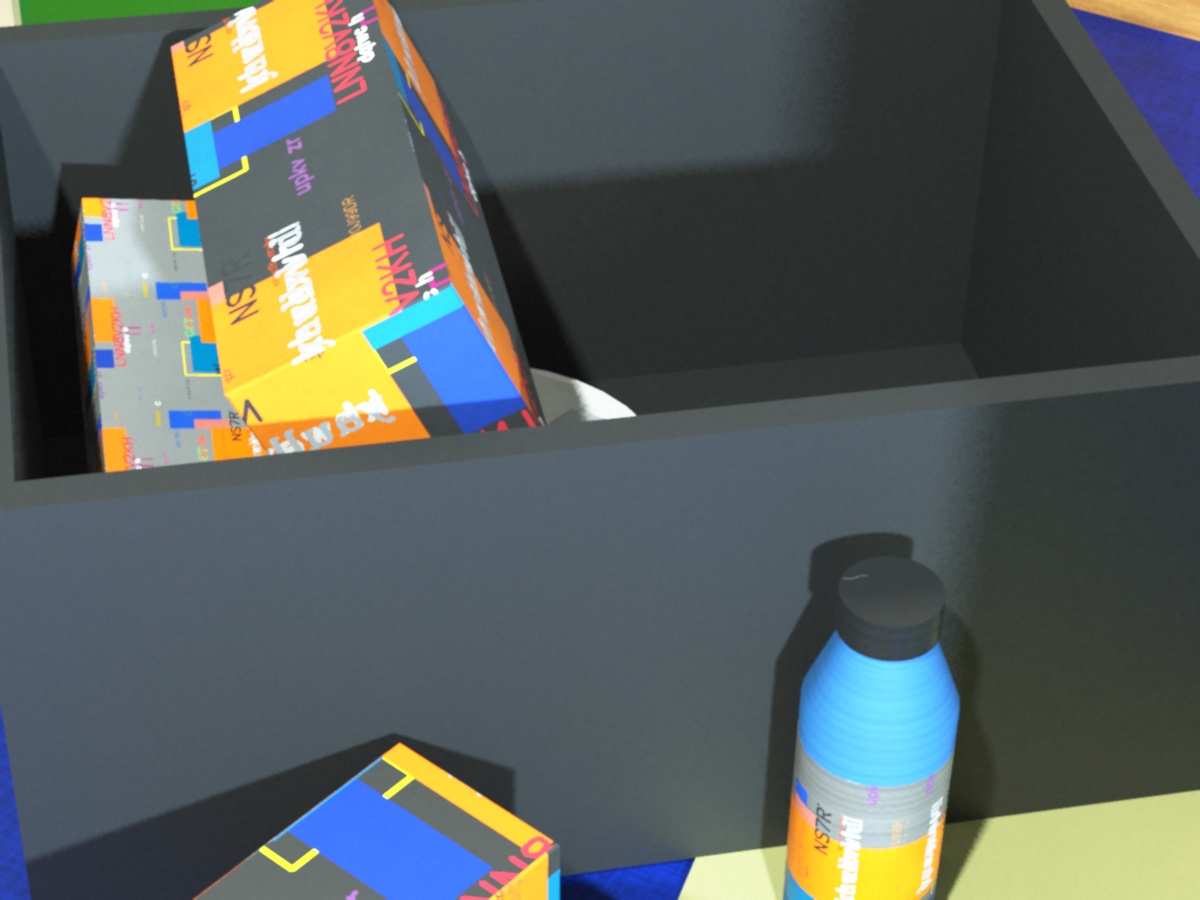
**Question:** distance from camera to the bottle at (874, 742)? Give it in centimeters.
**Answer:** 78.4 cm

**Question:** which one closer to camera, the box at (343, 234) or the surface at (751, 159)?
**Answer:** The box at (343, 234)

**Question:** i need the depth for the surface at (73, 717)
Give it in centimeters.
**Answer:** 79.1 cm

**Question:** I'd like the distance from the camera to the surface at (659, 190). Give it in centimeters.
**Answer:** 102.2 cm

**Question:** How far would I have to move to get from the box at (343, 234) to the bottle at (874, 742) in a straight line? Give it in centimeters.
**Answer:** 21.1 cm

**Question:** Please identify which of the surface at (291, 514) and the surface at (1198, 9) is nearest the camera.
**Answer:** The surface at (291, 514)

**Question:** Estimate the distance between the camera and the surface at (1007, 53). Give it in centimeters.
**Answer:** 100.2 cm

